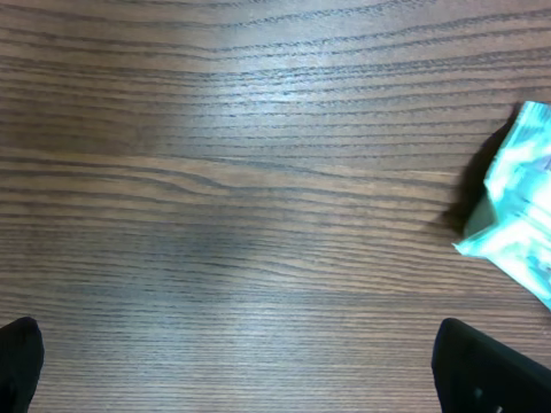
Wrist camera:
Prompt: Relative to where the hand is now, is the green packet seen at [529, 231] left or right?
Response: From what I can see, right.

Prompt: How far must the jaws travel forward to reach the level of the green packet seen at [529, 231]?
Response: 11cm from the fingertips.

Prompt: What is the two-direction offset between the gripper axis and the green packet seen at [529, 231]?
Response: The gripper should go 17cm right and 3cm down.

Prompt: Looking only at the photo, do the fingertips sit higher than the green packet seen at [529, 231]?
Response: No.

